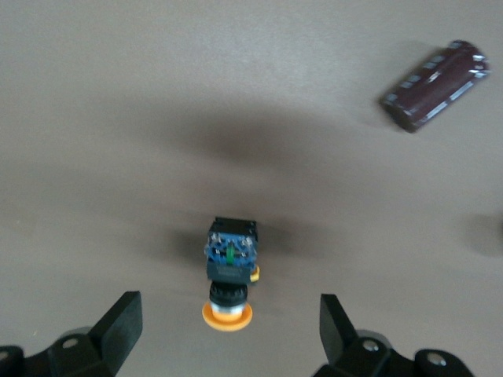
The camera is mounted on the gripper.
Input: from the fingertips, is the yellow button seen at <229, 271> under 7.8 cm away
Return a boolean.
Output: True
